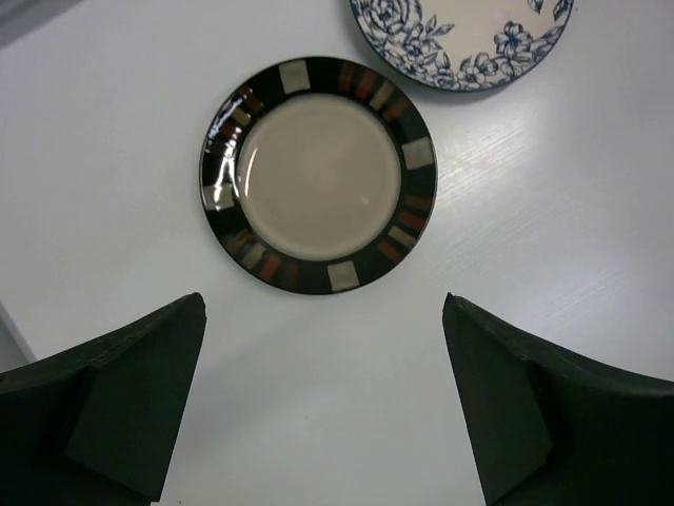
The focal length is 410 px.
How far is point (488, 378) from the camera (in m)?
0.105
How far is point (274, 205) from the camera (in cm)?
40.3
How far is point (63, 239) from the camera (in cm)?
40.3
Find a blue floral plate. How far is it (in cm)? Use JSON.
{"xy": [450, 44], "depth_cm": 40.6}
